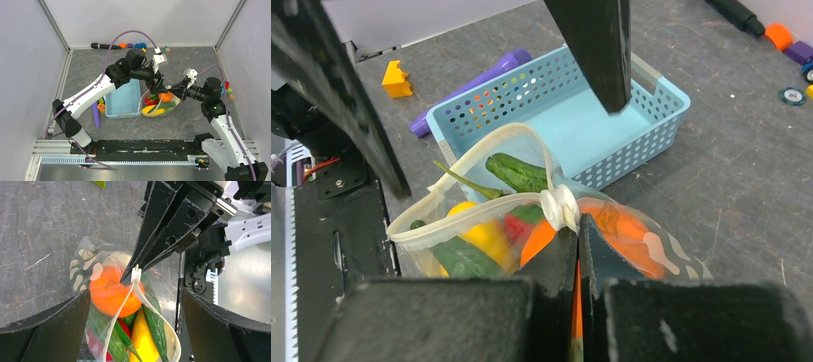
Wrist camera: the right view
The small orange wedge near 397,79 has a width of 4 cm.
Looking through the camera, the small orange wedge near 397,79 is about 56 cm away.
